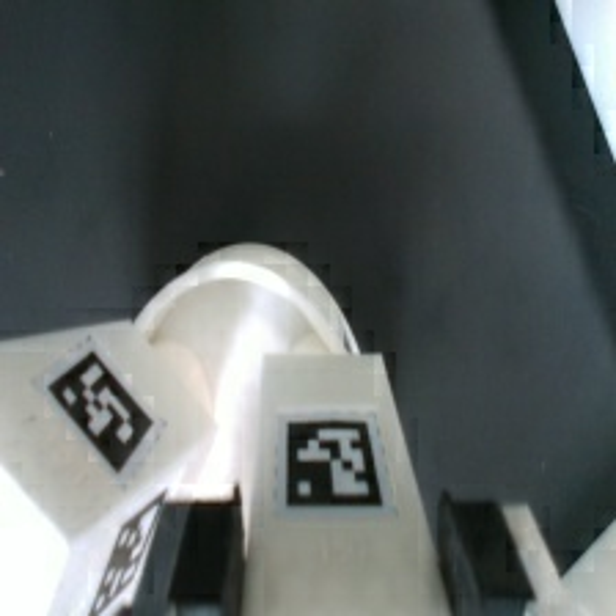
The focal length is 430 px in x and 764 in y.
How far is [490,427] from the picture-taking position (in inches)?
6.67

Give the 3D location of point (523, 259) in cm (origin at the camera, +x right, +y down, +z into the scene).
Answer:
(7.8, -0.9, 16.1)

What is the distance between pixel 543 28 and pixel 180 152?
0.133 meters

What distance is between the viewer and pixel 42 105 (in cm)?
16.5

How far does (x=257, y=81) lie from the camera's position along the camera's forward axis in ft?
0.524

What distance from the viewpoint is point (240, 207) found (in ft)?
0.542

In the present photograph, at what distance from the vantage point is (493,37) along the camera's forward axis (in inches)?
6.05

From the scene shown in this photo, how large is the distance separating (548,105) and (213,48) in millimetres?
121

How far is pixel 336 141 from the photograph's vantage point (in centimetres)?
16.1

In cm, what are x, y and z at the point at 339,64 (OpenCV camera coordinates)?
(1.0, -4.9, 15.8)

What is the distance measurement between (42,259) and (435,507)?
16.5cm

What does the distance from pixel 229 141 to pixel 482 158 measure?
9.3 cm

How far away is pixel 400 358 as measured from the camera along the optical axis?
16.8 centimetres

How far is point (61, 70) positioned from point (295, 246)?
95 mm

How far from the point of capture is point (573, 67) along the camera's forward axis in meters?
0.153

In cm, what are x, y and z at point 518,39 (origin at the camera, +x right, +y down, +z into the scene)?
(7.2, -5.2, 15.3)

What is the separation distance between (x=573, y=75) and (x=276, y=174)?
0.352 feet

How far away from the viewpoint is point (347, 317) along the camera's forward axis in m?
0.168
